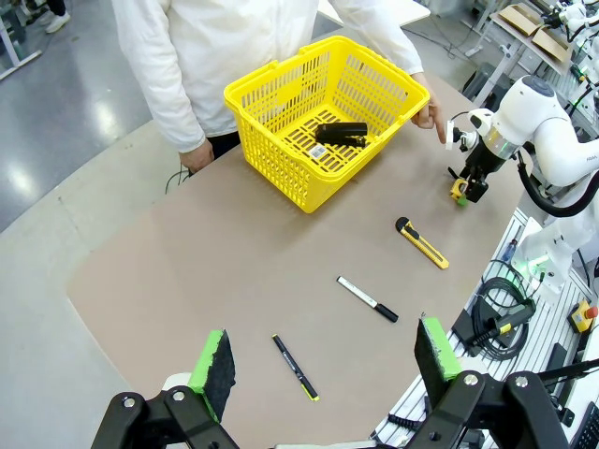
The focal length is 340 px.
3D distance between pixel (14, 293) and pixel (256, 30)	1.617 m
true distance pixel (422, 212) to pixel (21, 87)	2.835 m
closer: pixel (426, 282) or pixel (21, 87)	pixel (426, 282)
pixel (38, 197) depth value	1.464 m
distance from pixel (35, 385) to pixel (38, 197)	0.988 m
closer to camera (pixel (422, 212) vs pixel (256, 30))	pixel (256, 30)
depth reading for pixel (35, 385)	1.063 m
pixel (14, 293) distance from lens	1.219 m
